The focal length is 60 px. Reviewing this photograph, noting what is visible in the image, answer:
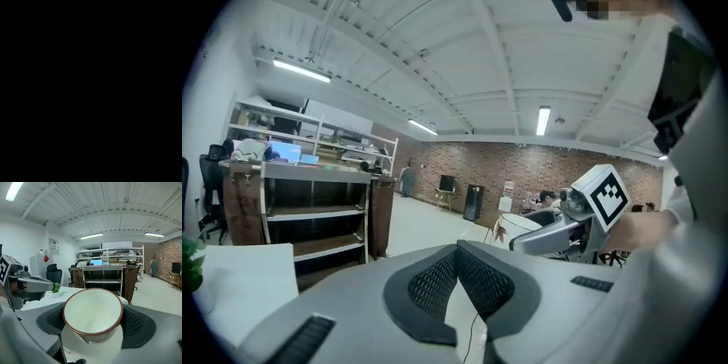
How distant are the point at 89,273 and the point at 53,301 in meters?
1.046

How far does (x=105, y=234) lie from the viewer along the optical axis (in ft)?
9.800

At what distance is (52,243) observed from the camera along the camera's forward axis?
185.3cm

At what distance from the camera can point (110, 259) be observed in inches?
117.55

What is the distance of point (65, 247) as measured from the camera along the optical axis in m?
2.758

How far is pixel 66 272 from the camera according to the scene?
2670 mm

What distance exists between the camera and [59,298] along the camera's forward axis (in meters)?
0.711

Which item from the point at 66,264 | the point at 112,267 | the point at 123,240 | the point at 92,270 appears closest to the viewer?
the point at 112,267

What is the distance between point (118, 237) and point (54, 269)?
376.0cm

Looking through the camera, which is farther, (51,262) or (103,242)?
(103,242)

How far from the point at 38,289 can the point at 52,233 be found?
8.400 ft

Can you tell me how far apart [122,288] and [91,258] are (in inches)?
111.64

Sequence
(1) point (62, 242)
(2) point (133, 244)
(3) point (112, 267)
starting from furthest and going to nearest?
(2) point (133, 244)
(1) point (62, 242)
(3) point (112, 267)

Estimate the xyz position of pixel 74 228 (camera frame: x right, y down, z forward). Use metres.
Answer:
(-0.782, -2.117, 2.484)

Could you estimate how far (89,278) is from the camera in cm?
148.8

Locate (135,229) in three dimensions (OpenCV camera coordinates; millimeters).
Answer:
(2302, -2307, 2285)

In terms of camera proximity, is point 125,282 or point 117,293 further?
point 117,293

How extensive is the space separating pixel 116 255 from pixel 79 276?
252.6cm

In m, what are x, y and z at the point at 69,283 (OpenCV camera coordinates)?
(-1.031, 0.492, 2.783)

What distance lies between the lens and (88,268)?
111.5cm

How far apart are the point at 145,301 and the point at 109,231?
3.544 metres

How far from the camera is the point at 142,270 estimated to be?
2797mm

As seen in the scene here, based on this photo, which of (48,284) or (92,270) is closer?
(48,284)
